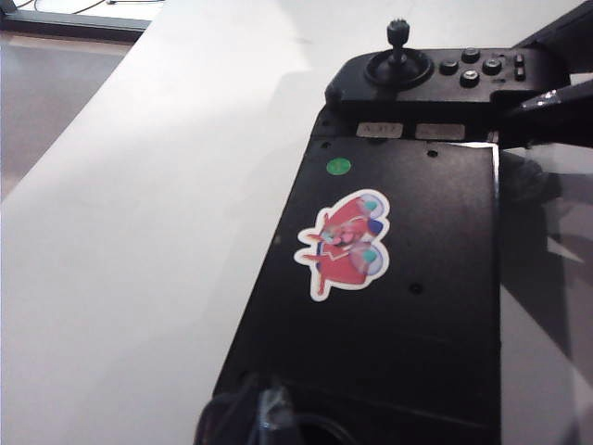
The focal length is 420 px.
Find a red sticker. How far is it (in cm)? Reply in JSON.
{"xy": [343, 245], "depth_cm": 15.2}
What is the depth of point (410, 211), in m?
0.159
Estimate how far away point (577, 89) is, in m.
0.161
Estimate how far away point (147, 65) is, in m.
0.278
